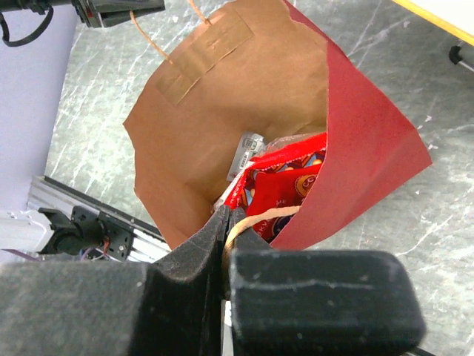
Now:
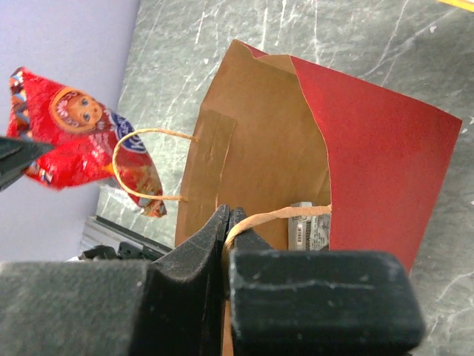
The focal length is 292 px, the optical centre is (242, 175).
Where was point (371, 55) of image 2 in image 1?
[347, 40]
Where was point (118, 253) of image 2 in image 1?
[71, 217]
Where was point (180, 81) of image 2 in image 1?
[144, 37]
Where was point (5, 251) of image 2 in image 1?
out of view
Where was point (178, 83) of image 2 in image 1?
[143, 40]
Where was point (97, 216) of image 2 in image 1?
[45, 177]
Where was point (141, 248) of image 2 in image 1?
[97, 213]
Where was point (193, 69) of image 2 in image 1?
[160, 26]
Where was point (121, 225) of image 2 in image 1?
[75, 188]
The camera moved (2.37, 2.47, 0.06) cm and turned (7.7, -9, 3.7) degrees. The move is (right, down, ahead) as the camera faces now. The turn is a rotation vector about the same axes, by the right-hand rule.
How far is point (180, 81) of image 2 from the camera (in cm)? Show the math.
Same point in image 1: (144, 37)
Lens distortion: small
Corrected for the turn = (144, 37) rotated by (-7.7, 9, -3.7) degrees = (190, 91)
Shift in x = 190 − 180 = 10 px
Pixels from centre = 190 − 242 = -52 px
Depth = (focal length × move right − pixels from centre × move ahead) / shift = (292 × 2.37 − (-52) × 0.06) / 10 = (692.04 − (-3.12)) / 10 = 695.16 / 10 = 69.5 cm
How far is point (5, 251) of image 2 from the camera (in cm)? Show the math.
Same point in image 1: out of view, so can't triangulate
Depth ≈ 70.8 cm
